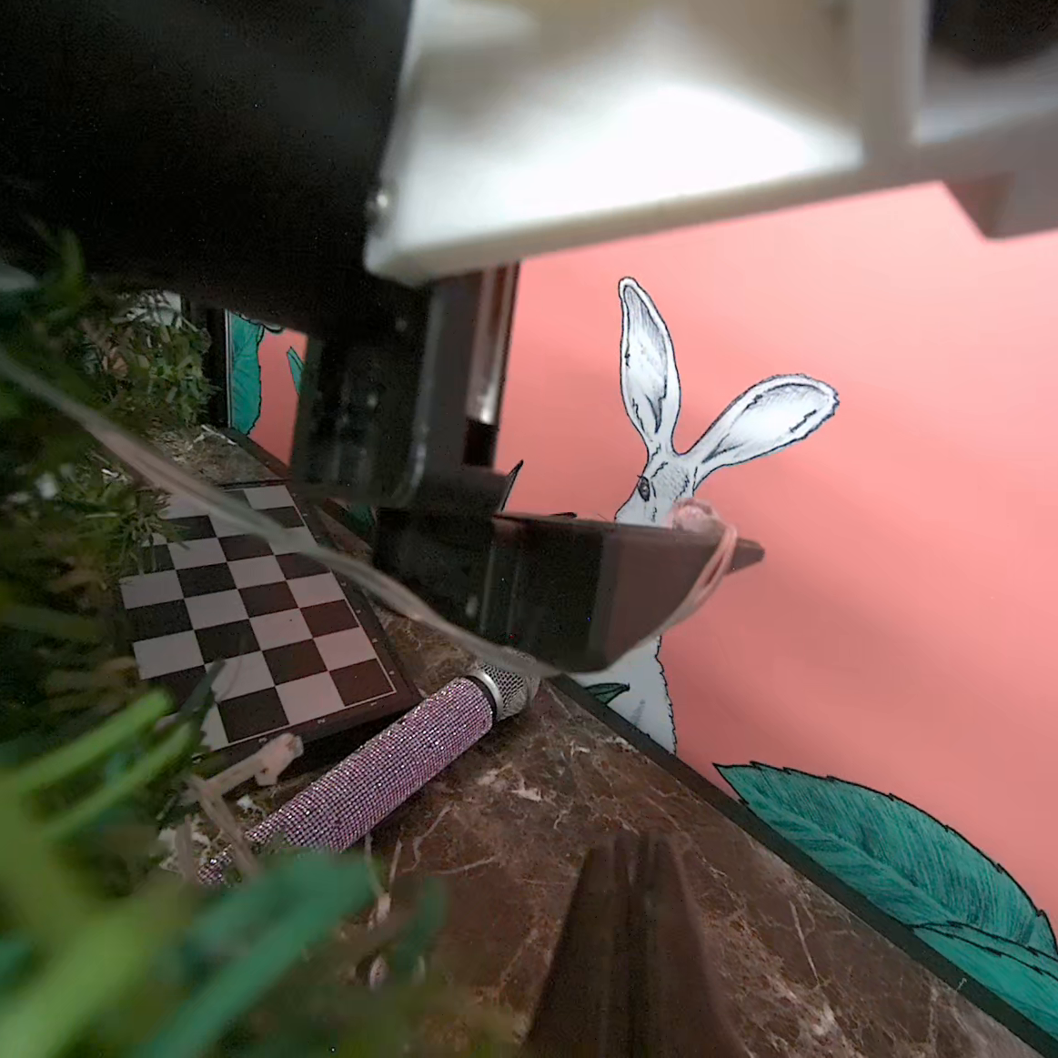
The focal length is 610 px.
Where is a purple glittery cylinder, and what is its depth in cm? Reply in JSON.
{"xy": [370, 782], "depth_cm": 34.5}
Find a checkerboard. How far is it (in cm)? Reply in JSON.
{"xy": [237, 600], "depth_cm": 43.0}
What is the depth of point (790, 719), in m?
0.448
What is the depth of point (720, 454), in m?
0.424
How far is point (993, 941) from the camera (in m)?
0.413
